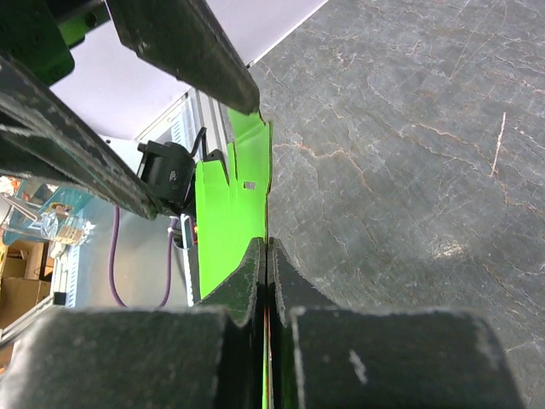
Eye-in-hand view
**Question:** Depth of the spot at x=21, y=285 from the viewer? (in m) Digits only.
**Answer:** 2.070

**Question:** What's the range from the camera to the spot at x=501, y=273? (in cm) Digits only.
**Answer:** 28.7

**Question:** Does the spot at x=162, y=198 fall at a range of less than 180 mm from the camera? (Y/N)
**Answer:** N

